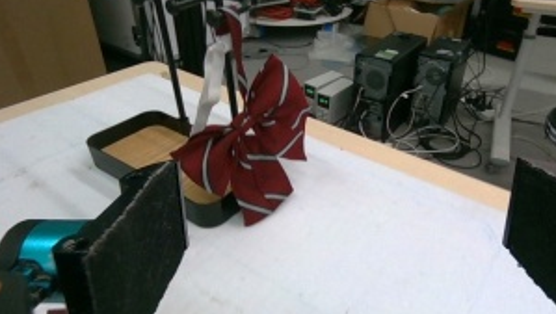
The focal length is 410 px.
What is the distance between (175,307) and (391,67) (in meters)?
1.41

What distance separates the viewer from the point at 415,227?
1.213 feet

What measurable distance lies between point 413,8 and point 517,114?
1.02m

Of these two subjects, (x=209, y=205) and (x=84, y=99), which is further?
(x=84, y=99)

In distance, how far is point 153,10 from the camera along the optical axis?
4.205ft

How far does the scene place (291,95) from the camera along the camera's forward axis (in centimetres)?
36.4

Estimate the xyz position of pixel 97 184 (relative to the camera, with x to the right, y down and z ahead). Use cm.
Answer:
(-19.1, 3.0, 44.1)

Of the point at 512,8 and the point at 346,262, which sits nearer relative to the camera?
the point at 346,262

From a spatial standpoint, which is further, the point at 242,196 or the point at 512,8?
the point at 512,8

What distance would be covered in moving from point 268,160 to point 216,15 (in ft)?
0.46

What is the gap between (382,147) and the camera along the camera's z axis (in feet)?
1.71

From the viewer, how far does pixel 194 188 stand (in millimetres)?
418

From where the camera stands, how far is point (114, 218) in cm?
7.1

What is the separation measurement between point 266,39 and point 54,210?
2.62 meters

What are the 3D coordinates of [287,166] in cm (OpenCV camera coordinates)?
(1.1, 1.1, 45.8)

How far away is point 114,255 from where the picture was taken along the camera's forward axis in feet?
0.22

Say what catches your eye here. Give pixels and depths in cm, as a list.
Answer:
- tray [118,142]: 49.2 cm

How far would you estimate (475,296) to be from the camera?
0.997ft
